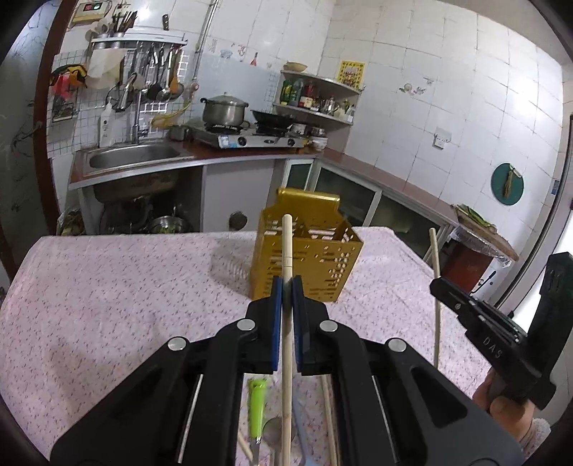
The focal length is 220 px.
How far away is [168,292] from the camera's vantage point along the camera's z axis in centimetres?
30.4

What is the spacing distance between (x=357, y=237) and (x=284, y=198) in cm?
12.9

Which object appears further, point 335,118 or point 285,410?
point 335,118

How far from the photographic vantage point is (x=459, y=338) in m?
0.319

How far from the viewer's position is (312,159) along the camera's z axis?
1.563m

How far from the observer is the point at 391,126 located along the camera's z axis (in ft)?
5.385

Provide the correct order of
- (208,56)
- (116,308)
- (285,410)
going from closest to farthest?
(285,410) → (116,308) → (208,56)

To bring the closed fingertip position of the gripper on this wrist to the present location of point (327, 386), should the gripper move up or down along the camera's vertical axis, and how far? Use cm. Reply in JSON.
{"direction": "down", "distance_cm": 17.1}

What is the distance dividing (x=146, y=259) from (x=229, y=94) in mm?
1477

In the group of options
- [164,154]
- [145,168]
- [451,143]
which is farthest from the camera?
[451,143]

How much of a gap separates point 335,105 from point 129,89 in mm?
1618

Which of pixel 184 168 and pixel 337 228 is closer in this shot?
pixel 337 228

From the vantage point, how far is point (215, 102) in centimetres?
100.8

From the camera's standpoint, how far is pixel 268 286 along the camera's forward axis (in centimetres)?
33.1

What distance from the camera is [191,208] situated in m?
1.107

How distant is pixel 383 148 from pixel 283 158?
1.008 m

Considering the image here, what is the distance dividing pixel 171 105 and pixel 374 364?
1499 millimetres

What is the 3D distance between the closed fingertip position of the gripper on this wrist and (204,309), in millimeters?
228

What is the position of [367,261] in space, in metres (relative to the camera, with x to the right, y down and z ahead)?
(0.196, 0.080, 0.506)

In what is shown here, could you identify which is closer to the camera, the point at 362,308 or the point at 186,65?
the point at 362,308

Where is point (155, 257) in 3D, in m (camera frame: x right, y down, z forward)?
(-0.243, 0.054, 0.360)

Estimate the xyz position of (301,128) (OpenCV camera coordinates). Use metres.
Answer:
(0.138, -0.939, 1.933)

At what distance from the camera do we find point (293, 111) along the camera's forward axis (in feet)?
6.050

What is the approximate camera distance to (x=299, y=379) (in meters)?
0.238

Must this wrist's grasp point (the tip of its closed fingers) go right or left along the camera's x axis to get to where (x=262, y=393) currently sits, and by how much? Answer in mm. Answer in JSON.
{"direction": "left", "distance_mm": 28}

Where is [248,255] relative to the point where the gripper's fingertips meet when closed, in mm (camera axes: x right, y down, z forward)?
(-75, 18, 304)

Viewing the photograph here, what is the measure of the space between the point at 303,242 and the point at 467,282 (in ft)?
5.306
